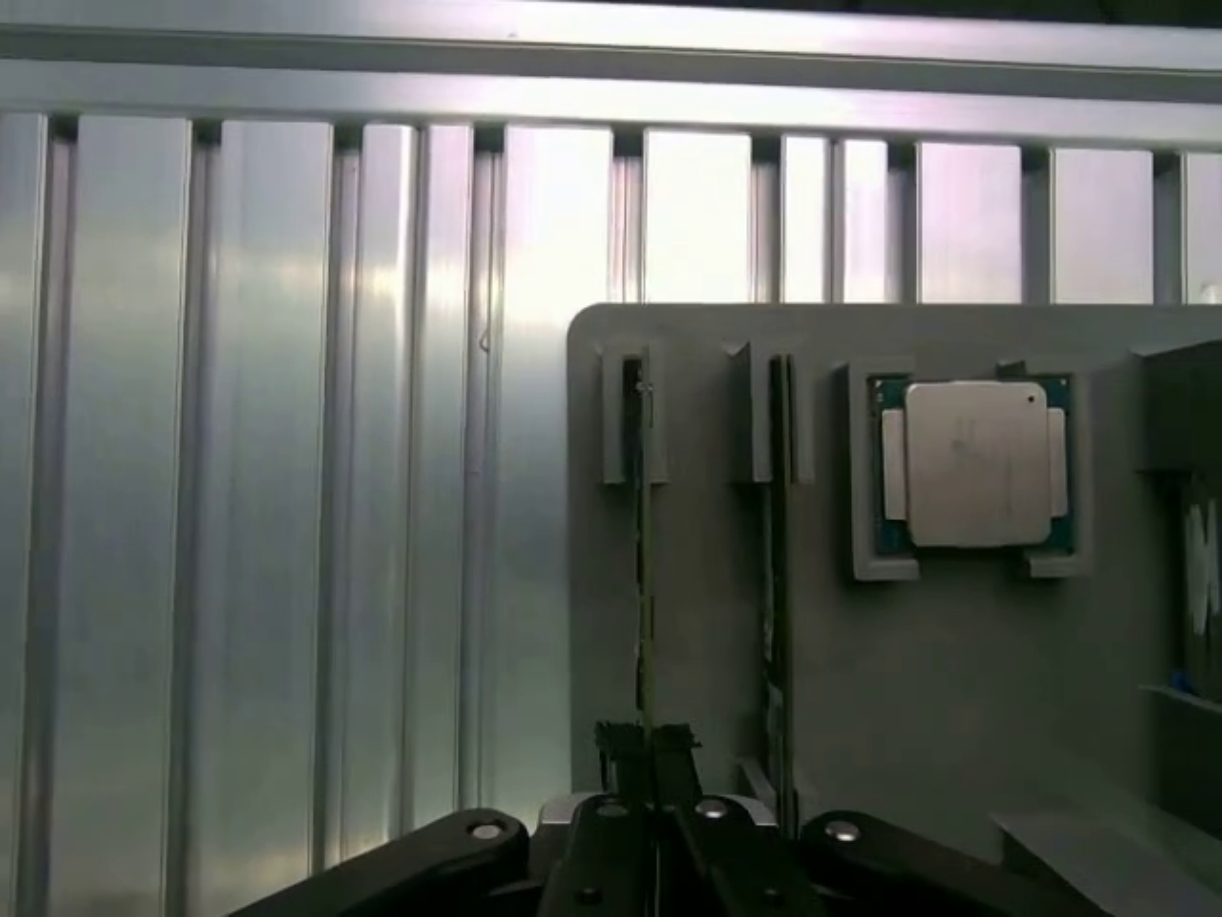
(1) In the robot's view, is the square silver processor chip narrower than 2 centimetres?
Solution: no
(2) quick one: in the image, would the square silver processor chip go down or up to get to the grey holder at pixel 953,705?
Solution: down
